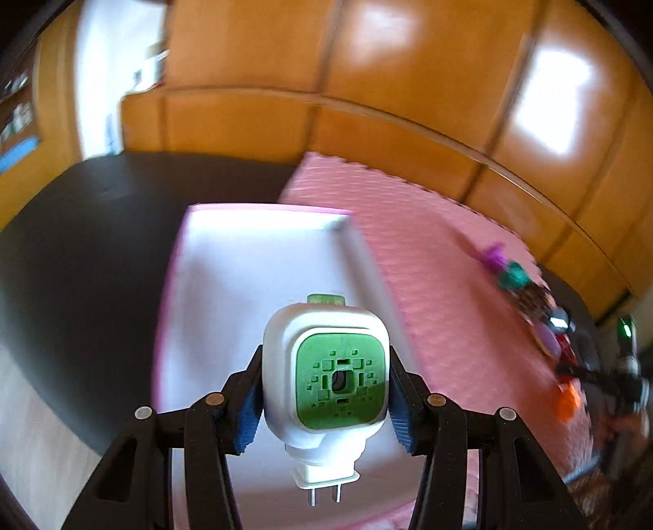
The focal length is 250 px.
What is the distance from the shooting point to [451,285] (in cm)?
30.7

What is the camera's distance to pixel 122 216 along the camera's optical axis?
11.83 inches

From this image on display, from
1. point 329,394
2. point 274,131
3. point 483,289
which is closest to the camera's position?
point 329,394

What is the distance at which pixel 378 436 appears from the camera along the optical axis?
0.534 feet

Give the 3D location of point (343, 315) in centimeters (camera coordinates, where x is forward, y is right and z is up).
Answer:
(9.0, 0.7, -1.1)

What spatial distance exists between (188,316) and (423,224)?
367 mm

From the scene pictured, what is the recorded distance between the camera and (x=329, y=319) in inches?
3.48

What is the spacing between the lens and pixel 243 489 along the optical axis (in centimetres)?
11.6

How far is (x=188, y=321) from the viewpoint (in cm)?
18.5

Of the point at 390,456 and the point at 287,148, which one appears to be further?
the point at 287,148

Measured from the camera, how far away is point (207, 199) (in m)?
0.356

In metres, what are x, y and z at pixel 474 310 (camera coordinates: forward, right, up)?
(0.288, 0.197, -0.034)

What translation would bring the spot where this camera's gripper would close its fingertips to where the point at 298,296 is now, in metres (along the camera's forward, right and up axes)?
(0.099, -0.024, 0.023)

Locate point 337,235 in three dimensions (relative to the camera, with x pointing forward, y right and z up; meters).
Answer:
(0.299, 0.015, 0.059)

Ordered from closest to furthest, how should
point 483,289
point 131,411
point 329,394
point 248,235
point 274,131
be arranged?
point 329,394 → point 131,411 → point 248,235 → point 483,289 → point 274,131

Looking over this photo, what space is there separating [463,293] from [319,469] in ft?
0.969

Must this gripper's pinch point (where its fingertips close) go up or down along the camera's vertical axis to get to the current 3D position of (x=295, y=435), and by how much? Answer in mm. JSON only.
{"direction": "down", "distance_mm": 19}

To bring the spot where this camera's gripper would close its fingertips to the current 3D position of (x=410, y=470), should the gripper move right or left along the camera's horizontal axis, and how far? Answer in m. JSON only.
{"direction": "right", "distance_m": 0.067}

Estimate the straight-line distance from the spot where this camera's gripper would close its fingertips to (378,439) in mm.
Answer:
97

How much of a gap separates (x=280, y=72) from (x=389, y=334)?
1.649 ft

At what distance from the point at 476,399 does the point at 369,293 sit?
6.31 inches

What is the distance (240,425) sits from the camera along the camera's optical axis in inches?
2.61

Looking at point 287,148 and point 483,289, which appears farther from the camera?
point 287,148

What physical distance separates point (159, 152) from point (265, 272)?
0.537m

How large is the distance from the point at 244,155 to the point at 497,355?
611mm

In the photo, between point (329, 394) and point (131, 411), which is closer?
point (329, 394)

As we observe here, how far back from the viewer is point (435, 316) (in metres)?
0.264
